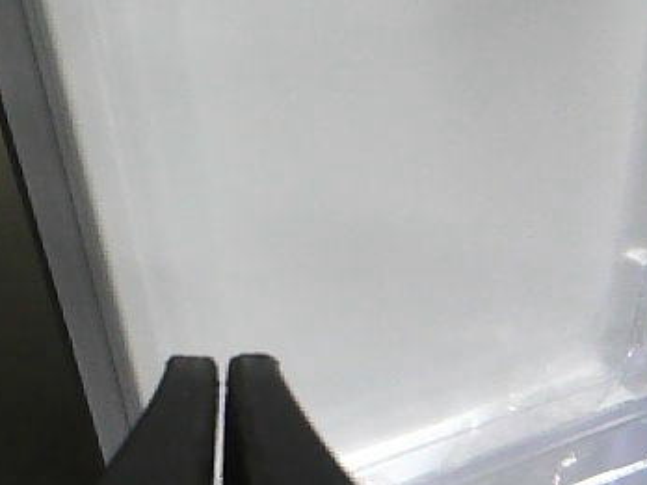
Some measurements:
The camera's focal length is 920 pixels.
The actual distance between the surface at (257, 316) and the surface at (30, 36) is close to 6.9 inches.
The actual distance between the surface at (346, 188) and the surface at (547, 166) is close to 4.4 inches.
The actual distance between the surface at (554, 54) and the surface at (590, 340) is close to 7.4 inches.
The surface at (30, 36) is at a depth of 15.7 inches.
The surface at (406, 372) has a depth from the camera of 20.8 inches.
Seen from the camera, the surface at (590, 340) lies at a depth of 22.5 inches.
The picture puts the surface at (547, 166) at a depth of 19.8 inches.
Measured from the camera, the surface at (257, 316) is 18.2 inches away.
